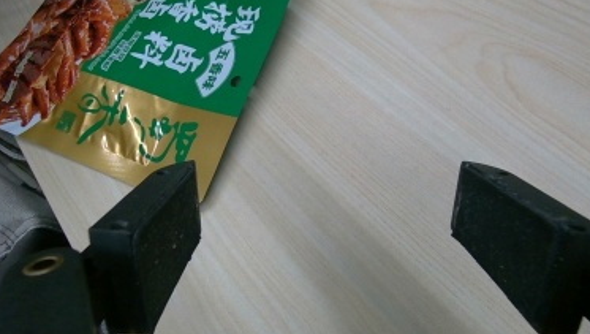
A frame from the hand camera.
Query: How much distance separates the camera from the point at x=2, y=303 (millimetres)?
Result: 53
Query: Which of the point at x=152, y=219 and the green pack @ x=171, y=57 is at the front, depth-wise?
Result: point at x=152, y=219
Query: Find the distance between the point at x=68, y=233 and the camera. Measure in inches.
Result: 8.2
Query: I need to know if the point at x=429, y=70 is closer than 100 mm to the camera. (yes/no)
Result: No.
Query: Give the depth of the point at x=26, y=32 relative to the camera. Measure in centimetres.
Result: 27.7
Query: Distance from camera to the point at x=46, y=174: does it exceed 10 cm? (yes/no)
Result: Yes.
